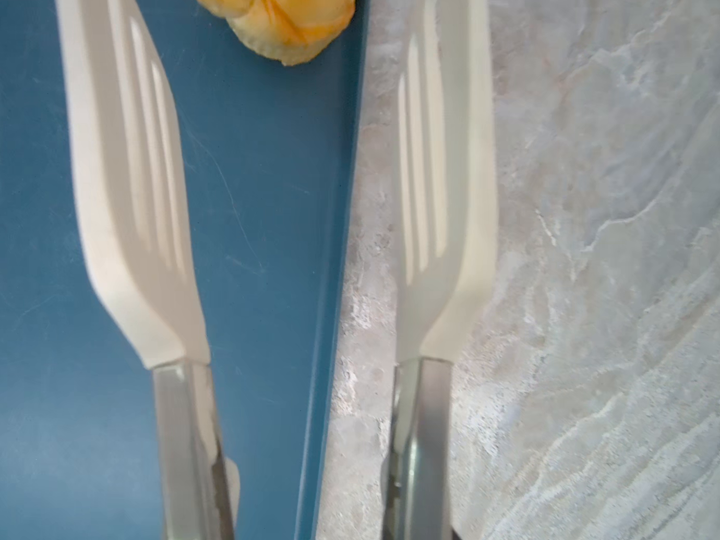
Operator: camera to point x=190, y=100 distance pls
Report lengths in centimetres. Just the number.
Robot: 17.2
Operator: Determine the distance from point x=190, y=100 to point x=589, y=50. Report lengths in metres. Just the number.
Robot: 0.240
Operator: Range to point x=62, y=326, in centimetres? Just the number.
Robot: 15.2
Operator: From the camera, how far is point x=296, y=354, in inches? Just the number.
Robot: 7.6
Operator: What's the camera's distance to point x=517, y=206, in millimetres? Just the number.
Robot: 244
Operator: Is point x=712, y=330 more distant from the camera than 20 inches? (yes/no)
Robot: No
